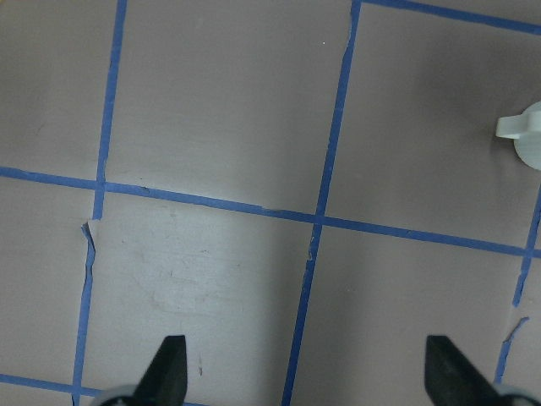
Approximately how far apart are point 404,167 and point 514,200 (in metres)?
0.131

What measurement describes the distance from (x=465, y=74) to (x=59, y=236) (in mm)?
478

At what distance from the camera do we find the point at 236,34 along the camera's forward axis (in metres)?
0.413

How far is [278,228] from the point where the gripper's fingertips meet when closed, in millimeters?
277

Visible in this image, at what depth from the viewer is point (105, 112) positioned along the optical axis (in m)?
0.420

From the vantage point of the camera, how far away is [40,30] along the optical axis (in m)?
0.409

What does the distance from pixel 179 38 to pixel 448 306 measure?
0.421 meters

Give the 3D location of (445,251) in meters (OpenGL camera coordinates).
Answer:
(0.194, -0.056, -0.442)

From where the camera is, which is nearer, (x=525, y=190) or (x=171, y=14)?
(x=171, y=14)

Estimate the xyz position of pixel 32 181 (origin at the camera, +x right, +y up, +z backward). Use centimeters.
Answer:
(-26.4, 2.3, -42.7)

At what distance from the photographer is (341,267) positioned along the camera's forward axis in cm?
44.2

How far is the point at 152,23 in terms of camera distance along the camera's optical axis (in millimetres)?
410

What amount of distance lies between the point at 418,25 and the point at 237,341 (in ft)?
1.311

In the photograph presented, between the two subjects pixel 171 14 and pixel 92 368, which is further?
pixel 92 368

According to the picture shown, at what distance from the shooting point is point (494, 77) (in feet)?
1.383

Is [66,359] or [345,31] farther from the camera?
[66,359]

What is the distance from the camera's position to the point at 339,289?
0.445 metres

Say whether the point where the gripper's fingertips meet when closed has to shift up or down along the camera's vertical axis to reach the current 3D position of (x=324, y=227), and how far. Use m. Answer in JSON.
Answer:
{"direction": "up", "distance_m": 0.030}

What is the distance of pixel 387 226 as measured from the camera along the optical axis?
17.24 inches

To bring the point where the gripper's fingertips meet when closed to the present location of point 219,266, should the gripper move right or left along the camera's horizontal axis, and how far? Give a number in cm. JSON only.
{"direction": "left", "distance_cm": 7.3}

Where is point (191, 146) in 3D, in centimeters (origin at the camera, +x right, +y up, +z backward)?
(-9.0, 6.0, -42.5)

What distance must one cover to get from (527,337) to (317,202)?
29.5 centimetres

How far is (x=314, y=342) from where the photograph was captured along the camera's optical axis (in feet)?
1.481

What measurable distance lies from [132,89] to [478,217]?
15.95 inches

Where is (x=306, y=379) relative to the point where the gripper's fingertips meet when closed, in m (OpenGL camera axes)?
(0.026, -0.148, -0.296)
